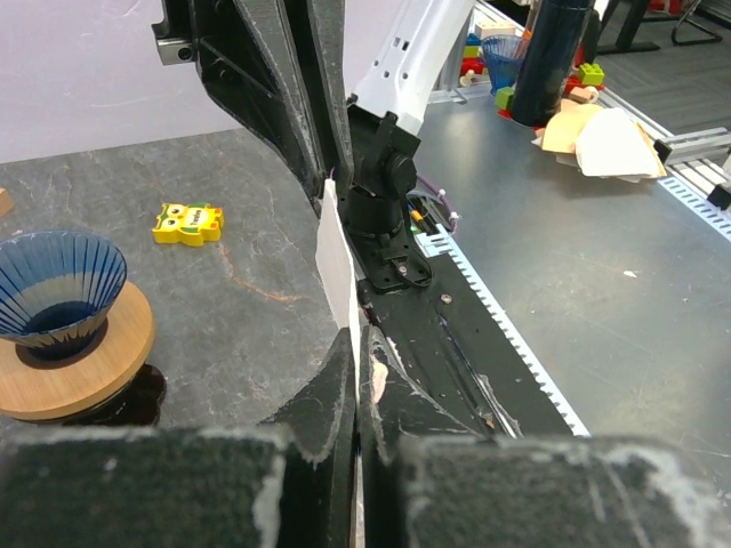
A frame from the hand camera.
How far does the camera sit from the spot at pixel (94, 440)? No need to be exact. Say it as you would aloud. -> thirty-four millimetres
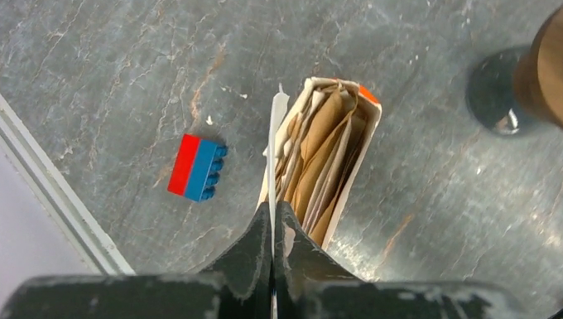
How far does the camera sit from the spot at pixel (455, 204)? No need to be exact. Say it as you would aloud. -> three hundred sixty-seven millimetres
